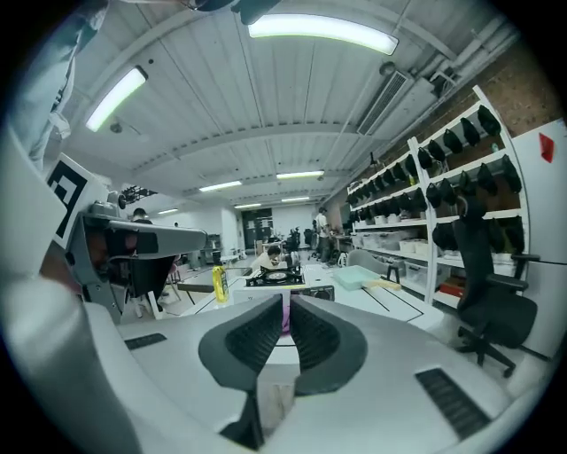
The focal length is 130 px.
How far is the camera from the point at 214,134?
1980mm

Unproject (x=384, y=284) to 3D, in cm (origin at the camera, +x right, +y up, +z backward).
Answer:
(34.2, -19.5, -38.7)

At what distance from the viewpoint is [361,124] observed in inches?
69.96

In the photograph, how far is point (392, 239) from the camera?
1791 mm

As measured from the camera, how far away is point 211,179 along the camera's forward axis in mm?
3725

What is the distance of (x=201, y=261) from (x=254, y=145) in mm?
4277

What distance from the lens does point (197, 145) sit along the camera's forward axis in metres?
2.038

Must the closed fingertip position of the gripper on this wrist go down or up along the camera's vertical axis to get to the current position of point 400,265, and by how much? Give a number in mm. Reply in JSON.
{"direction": "down", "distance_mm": 501}

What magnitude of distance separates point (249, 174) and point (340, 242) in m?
3.834

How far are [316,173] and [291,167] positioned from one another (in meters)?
0.843

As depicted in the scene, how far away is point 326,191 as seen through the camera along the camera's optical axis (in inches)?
196.56

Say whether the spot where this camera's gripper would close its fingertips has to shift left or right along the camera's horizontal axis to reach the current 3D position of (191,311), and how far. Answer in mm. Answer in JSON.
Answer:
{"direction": "left", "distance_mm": 353}

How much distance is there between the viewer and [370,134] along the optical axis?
1.896m

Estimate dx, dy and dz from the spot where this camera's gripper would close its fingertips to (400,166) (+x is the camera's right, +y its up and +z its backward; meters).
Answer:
(1.542, 0.904, -1.291)

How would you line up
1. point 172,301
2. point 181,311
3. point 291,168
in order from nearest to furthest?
point 181,311
point 172,301
point 291,168

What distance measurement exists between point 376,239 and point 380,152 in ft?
6.402

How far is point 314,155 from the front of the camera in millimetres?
3167

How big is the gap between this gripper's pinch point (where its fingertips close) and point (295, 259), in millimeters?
4194

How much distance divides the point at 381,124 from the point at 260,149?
7.979ft

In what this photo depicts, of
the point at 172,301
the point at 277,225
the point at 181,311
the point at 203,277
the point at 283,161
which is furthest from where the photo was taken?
the point at 277,225

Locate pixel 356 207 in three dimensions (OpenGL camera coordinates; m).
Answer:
(1.608, 0.481, -2.878)

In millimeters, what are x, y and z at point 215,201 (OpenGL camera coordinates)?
(-2788, 1047, -4778)

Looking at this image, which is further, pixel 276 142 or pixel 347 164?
pixel 347 164

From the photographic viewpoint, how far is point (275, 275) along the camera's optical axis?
0.541 m

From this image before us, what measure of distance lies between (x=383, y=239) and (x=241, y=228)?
4.758 meters

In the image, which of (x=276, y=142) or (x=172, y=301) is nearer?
(x=172, y=301)

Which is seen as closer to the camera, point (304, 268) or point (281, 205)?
point (304, 268)
